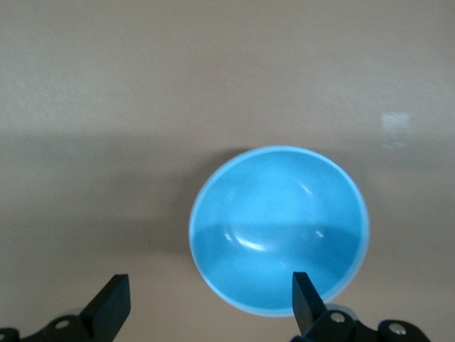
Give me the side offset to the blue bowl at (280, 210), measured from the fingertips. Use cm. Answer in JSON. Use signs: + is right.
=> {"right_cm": 5.7}
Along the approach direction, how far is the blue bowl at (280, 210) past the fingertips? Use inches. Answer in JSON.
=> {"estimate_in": 3.7}
